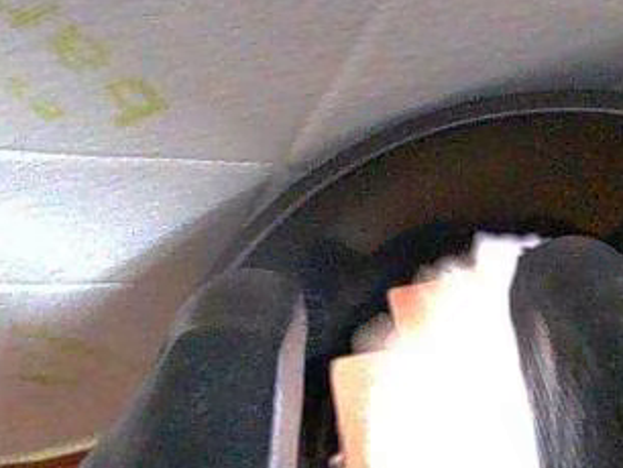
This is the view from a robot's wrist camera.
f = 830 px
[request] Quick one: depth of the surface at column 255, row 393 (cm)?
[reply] 6.8 cm
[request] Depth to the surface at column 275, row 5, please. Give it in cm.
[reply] 22.8 cm
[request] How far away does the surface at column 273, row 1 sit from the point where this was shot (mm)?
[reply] 227 mm
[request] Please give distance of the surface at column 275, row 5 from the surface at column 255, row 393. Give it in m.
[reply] 0.177 m
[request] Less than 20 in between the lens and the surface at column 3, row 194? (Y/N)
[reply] Y
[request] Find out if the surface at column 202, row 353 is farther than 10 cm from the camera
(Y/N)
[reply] N
